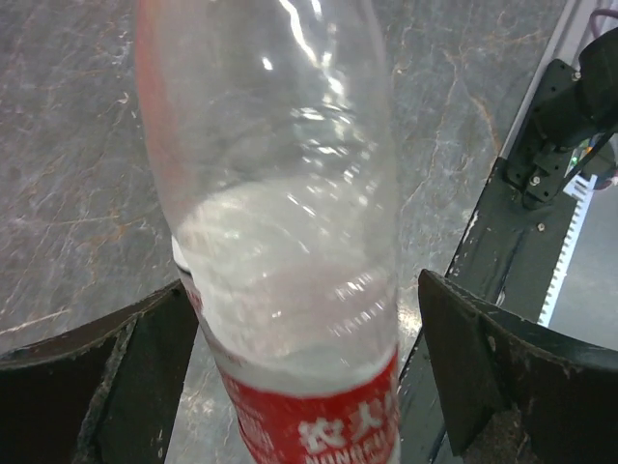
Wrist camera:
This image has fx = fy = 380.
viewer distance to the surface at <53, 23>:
14.5 inches
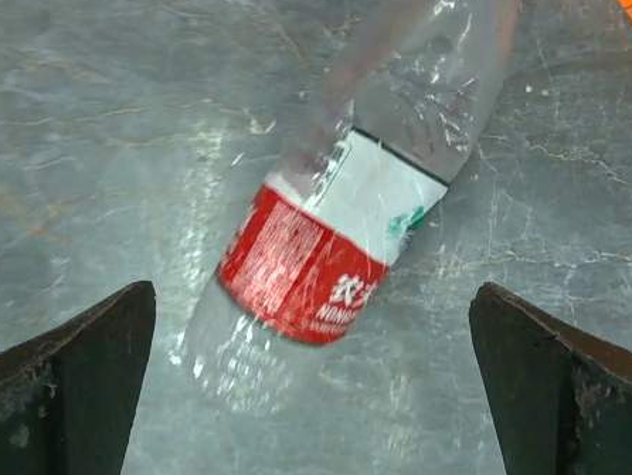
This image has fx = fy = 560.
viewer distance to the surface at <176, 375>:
11.6 inches
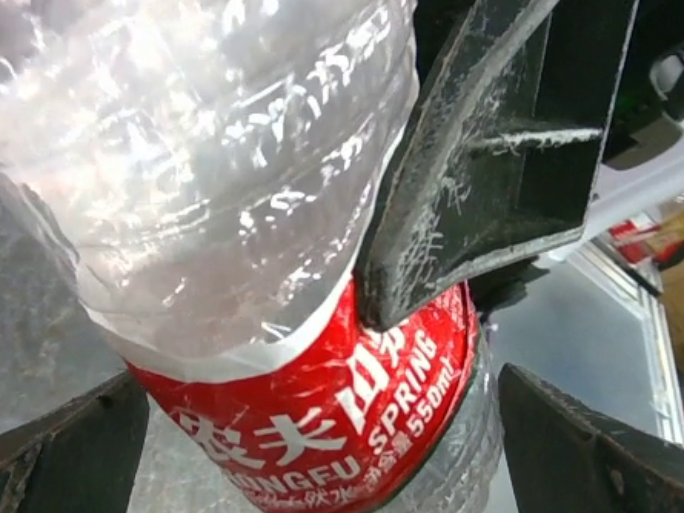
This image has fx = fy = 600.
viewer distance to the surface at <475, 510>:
5.1 inches
